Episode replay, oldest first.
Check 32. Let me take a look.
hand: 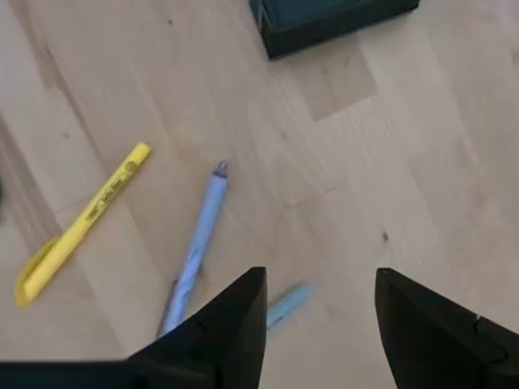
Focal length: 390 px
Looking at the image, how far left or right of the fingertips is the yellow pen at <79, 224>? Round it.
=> Roughly 6 inches to the left for the yellow pen at <79, 224>.
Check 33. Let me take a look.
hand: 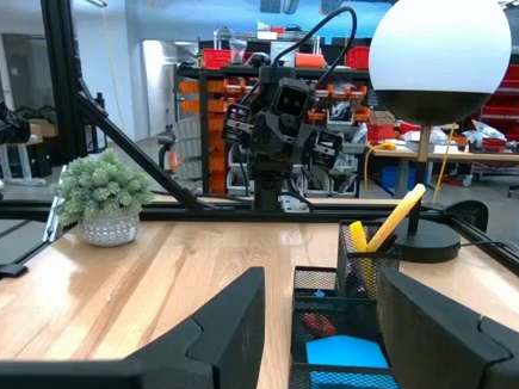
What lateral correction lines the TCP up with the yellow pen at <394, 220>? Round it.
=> From here, 3 inches to the right.
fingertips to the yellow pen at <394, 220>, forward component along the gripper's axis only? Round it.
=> 9 inches or so.
